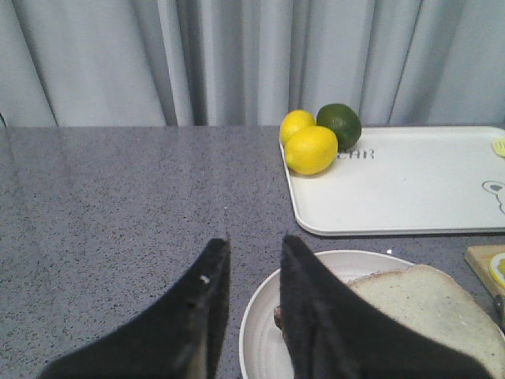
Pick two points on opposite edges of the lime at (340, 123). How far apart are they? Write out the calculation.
Physical size ≈ 7.3 cm
Endpoints: (325, 105), (356, 142)
Size in pixels = √((356 − 325)² + (142 − 105)²) = 48 px
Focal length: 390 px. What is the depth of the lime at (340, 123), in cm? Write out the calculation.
Depth = focal length × physical size ÷ size in pixels = 390 × 7.3 ÷ 48 = 59.3 cm
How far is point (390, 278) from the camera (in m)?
0.30
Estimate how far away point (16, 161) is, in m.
0.59
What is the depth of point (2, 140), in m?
0.66
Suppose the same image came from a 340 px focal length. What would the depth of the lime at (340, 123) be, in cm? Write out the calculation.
Depth = focal length × physical size ÷ size in pixels = 340 × 7.3 ÷ 48 = 51.7 cm
